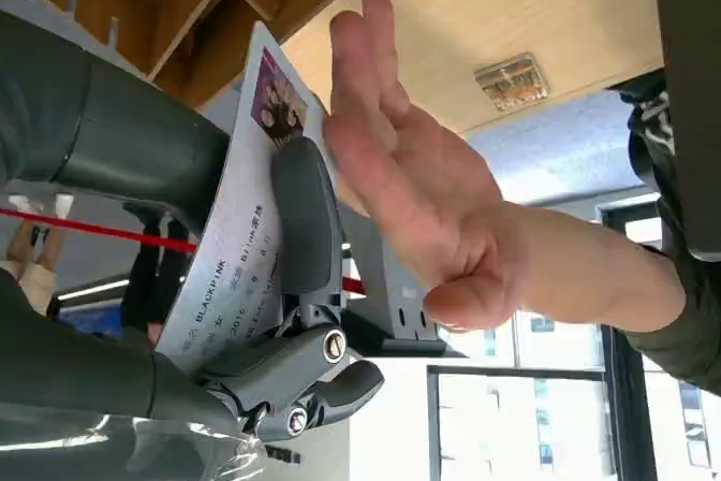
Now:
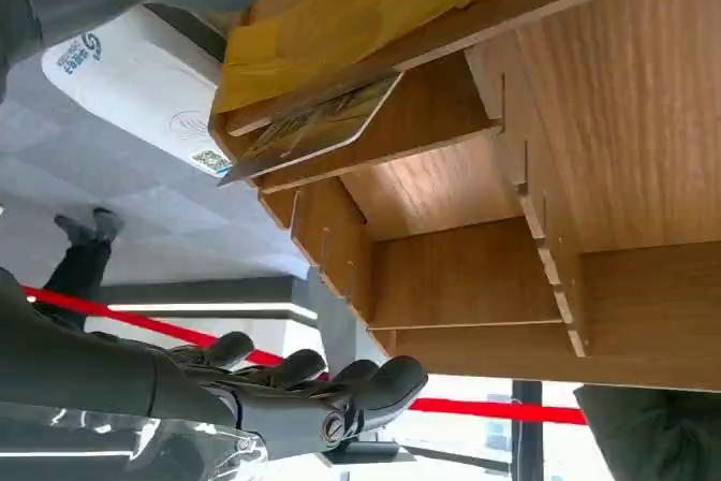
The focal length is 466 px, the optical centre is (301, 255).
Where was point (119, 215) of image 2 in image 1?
hidden
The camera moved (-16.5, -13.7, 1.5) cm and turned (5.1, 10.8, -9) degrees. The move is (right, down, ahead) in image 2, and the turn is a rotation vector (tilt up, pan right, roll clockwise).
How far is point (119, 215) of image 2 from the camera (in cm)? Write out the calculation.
Same point in image 1: hidden, so can't triangulate
Depth ≈ 248.1 cm
